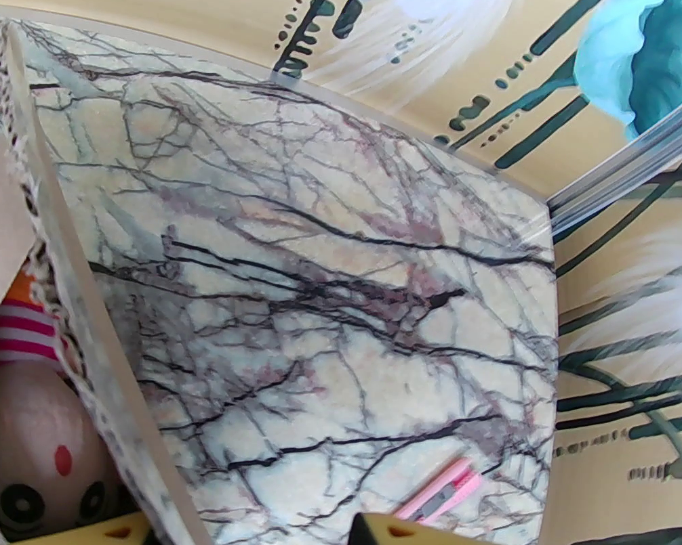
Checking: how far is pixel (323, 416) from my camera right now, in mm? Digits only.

329

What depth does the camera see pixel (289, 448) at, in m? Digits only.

0.310

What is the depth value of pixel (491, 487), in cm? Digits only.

37.6

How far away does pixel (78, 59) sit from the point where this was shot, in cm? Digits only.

33.5

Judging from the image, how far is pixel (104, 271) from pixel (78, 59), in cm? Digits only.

21.7

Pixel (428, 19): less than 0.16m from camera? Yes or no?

no

